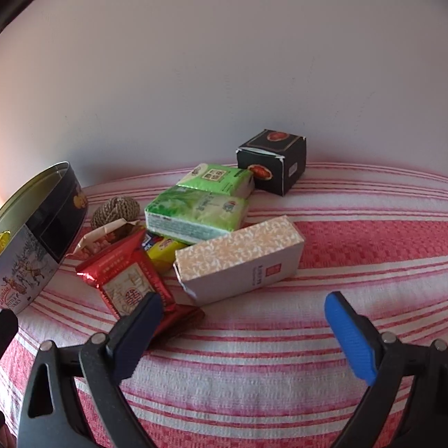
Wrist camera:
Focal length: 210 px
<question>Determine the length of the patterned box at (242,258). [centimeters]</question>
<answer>7.8 cm</answer>
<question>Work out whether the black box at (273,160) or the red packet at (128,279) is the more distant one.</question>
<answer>the black box</answer>
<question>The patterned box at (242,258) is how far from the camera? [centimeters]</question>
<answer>12.1 cm</answer>
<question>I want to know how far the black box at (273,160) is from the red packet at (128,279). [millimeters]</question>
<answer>165 mm</answer>
